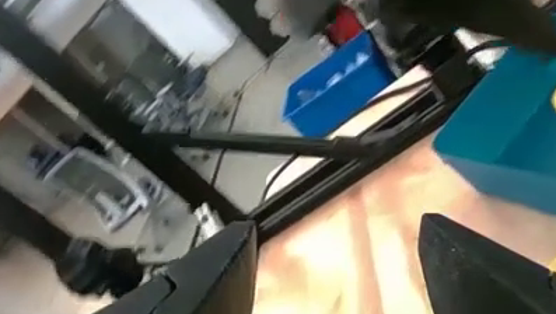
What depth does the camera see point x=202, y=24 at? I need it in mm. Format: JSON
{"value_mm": 4909}
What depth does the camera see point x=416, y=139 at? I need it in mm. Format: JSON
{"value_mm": 564}
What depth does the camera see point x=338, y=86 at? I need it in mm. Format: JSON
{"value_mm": 2269}
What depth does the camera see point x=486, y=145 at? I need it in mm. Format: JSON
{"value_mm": 449}
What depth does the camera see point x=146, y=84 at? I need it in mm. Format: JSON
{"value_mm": 4937}
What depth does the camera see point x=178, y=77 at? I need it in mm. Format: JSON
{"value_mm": 4985}
